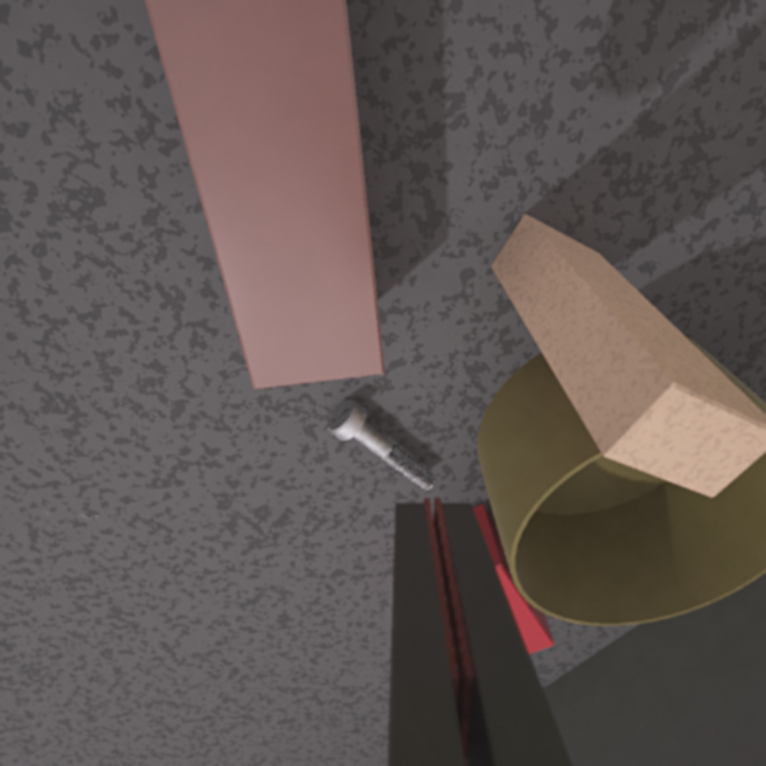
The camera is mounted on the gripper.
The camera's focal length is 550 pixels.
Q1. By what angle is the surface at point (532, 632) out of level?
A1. About 0°.

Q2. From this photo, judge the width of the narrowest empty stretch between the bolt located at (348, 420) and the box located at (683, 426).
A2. About 6.9 centimetres.

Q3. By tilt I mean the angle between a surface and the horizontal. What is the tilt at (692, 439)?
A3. About 0°.

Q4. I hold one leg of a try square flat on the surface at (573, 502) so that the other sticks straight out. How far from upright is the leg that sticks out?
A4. About 0°.

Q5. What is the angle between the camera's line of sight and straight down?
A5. About 36°.

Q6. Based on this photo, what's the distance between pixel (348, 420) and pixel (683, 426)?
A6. About 12.0 centimetres.

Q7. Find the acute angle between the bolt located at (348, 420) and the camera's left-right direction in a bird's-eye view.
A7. About 48°.

